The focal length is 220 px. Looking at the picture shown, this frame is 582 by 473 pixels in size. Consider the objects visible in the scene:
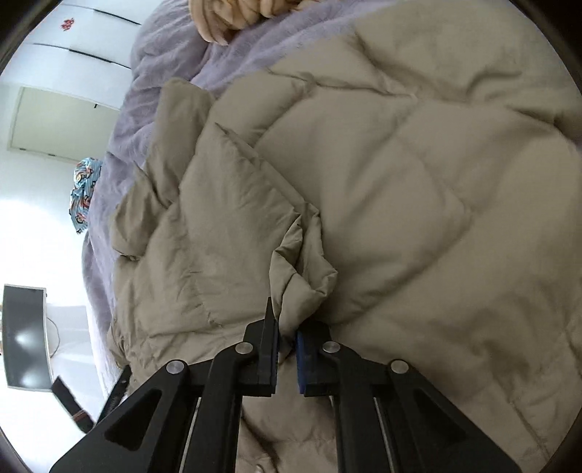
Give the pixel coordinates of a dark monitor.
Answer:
(26, 338)

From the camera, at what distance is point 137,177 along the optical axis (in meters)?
0.199

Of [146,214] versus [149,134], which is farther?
[149,134]

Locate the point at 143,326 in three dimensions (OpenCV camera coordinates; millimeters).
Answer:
(-131, 73, 168)

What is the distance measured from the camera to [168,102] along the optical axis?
160mm

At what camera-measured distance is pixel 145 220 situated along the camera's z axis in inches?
7.94

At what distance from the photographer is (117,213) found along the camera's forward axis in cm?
21.2

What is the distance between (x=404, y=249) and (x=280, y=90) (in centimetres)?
13.3

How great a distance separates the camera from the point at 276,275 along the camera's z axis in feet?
0.325

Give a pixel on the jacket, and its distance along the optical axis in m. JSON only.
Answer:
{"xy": [400, 175], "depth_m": 0.081}

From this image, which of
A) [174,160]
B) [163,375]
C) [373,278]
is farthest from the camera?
[174,160]

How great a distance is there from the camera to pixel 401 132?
8.1 cm

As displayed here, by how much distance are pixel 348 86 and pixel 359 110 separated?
24mm

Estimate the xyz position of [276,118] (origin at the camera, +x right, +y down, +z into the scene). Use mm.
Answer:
(-6, -85, 131)

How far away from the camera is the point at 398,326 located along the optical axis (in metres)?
0.073

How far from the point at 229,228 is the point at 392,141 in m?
0.094

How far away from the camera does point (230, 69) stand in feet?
0.781

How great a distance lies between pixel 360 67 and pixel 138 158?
0.459m

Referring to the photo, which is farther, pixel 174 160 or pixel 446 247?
pixel 174 160
